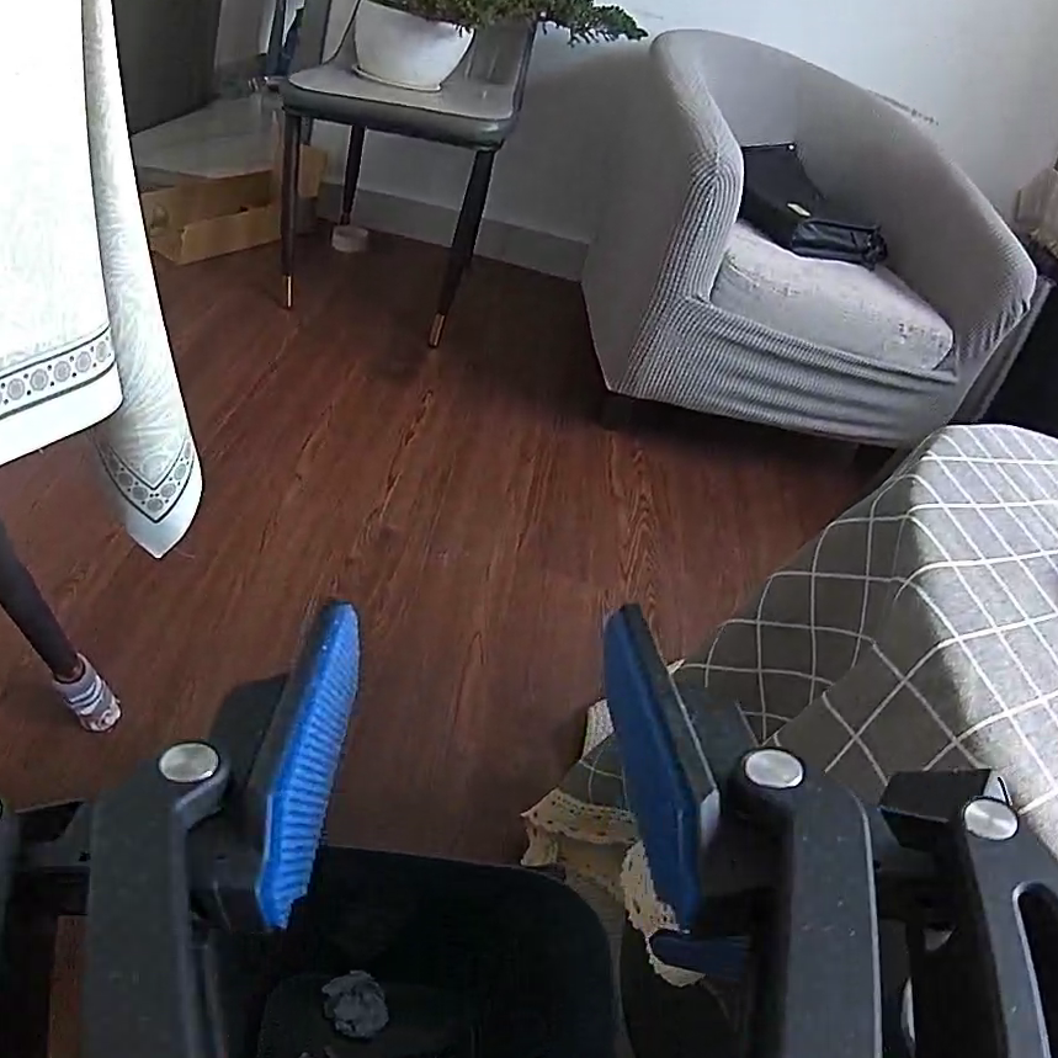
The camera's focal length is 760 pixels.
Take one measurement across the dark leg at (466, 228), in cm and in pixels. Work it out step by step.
Physical span ≈ 37.0 cm
Edges: (435, 347), (487, 151)
Span in pixels = √((487 − 435)² + (347 − 151)²) = 203 px
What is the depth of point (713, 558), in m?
1.077
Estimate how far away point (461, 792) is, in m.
0.710
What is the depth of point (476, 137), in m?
1.194
